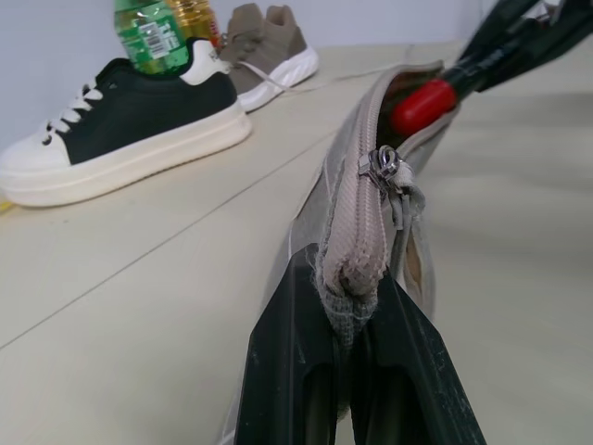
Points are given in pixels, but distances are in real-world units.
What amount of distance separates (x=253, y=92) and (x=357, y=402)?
47.1 centimetres

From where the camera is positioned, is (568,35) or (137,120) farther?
(137,120)

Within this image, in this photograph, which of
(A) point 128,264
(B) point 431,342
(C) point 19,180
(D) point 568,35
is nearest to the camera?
(B) point 431,342

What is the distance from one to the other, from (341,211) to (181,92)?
33.5cm

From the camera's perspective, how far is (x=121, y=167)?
35.7 cm

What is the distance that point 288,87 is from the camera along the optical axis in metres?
0.54

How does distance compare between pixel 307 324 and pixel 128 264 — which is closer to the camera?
pixel 307 324

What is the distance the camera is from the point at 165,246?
0.870ft

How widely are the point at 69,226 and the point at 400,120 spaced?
29.7 centimetres

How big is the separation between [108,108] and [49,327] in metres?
0.22

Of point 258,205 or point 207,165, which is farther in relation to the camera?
point 207,165

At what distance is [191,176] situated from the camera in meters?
0.36

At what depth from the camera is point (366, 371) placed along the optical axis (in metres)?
0.06

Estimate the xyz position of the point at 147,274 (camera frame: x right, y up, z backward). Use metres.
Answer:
(-0.097, -0.033, -0.241)

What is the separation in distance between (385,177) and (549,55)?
0.543 feet

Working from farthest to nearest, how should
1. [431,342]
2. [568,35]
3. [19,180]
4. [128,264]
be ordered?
1. [19,180]
2. [128,264]
3. [568,35]
4. [431,342]

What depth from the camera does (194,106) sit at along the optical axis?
14.46 inches

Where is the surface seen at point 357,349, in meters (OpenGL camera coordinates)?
(0.011, -0.022, -0.064)

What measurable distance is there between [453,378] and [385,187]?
0.134 feet

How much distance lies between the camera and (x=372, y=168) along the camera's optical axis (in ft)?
0.27

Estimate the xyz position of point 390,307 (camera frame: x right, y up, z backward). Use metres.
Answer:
(0.017, -0.014, -0.064)

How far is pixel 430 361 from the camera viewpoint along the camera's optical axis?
59 mm

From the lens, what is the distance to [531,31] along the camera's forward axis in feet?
0.59
